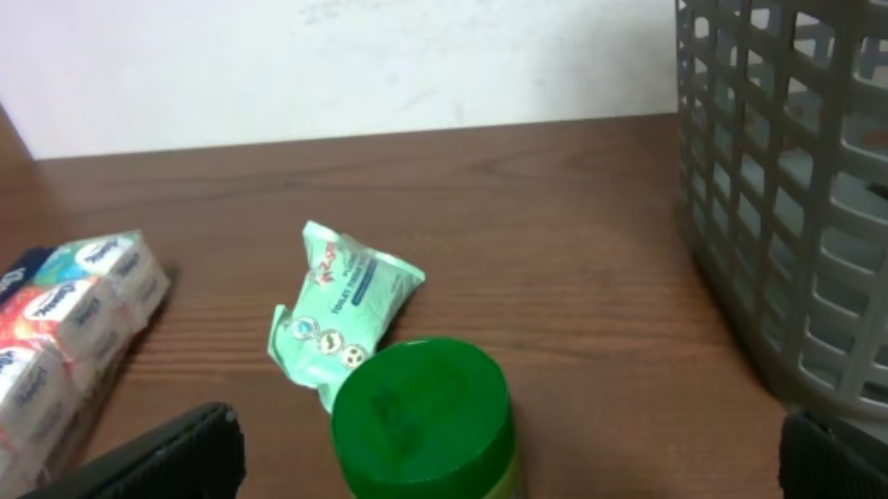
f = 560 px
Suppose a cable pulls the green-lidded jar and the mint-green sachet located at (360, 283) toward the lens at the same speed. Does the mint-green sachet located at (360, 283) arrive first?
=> No.
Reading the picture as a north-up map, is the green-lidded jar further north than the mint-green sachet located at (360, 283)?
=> No.
